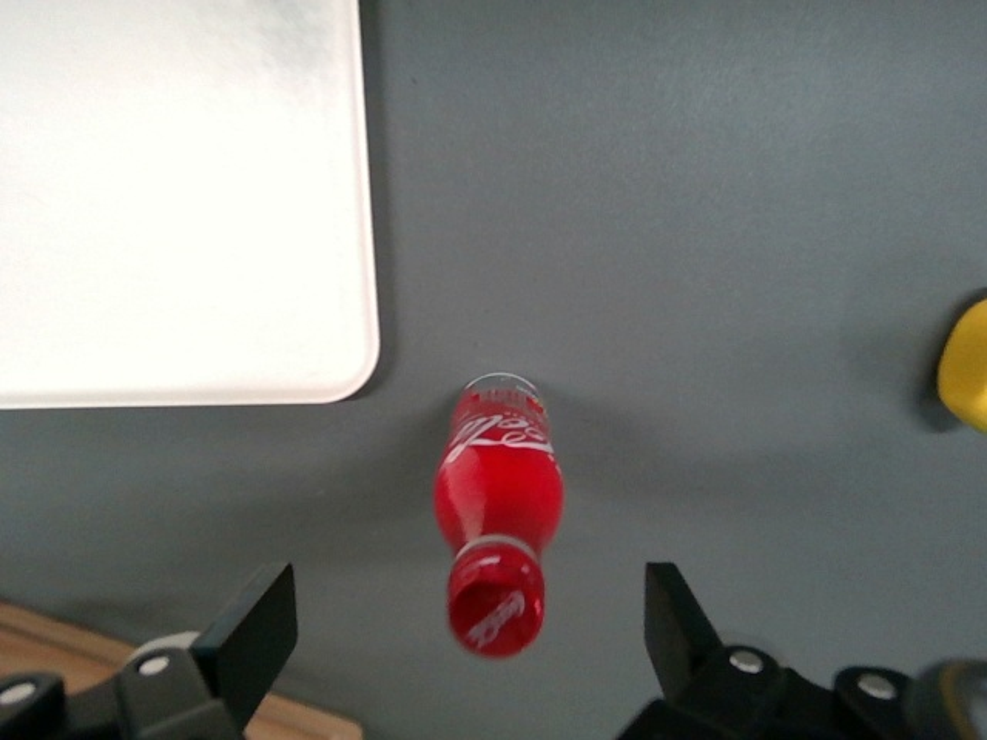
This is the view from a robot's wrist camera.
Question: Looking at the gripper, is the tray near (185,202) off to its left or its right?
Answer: left

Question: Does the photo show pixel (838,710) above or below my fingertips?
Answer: below

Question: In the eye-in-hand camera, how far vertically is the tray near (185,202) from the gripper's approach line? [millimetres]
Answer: up 120

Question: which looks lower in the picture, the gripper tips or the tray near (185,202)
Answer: the gripper tips

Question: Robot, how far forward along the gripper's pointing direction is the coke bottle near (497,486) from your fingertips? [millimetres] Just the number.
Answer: 54

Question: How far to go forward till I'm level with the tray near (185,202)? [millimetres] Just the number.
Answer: 169

